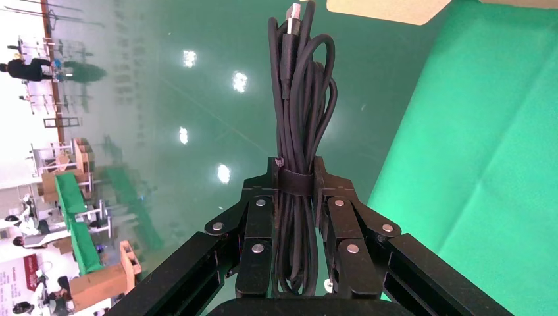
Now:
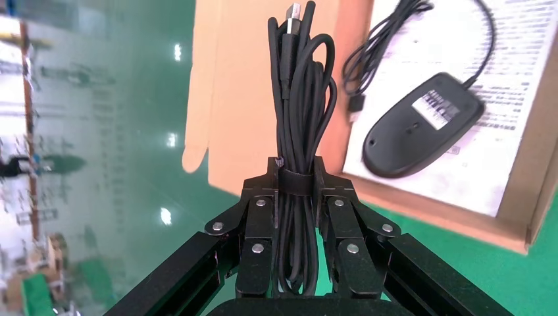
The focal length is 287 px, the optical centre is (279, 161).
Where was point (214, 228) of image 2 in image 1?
on the gripper
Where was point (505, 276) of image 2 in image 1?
out of view
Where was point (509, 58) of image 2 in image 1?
out of view
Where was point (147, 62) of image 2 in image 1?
out of view
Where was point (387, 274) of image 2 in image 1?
on the gripper
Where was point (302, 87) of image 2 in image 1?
moved
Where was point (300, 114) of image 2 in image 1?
moved
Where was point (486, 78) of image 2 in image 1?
out of view
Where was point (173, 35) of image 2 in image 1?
out of view
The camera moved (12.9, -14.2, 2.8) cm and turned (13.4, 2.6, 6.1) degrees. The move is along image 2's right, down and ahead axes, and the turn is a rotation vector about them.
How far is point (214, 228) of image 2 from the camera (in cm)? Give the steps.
Match in image 1: it moves with the camera, so can't triangulate
Depth ≈ 10.8 cm
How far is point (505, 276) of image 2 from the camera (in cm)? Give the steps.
Match in image 1: out of view, so can't triangulate
Depth ≈ 22.6 cm
